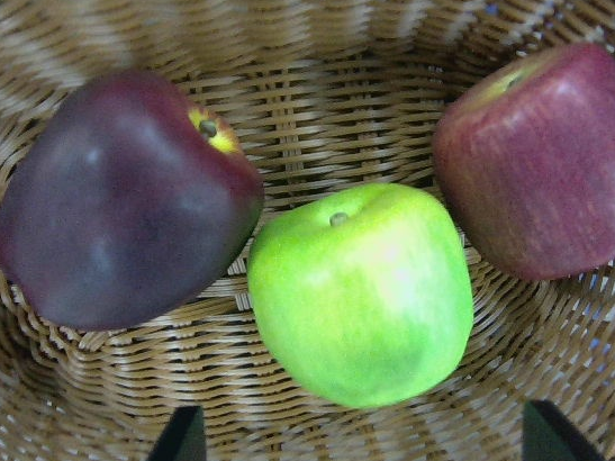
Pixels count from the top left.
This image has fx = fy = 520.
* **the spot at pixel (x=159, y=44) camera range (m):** 0.198
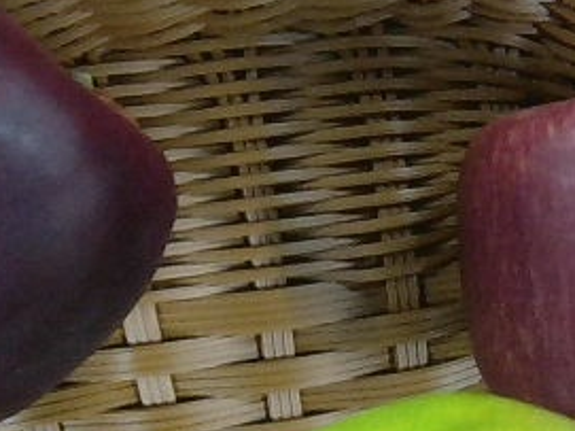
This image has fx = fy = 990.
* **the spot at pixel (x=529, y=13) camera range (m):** 0.245
